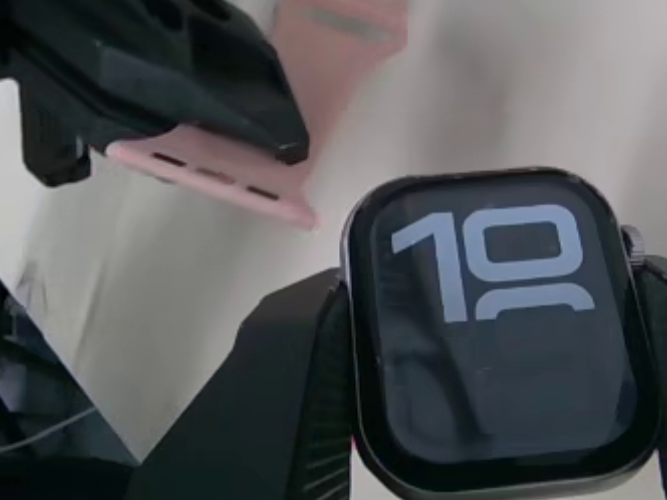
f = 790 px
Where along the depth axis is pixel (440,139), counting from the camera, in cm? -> 20.1 centimeters
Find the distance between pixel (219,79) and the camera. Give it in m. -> 0.119 meters
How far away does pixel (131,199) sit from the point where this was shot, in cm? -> 33.1 centimeters
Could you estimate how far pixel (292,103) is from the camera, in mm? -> 142 millimeters
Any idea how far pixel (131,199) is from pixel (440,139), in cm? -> 17.0 centimeters
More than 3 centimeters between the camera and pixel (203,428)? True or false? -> true
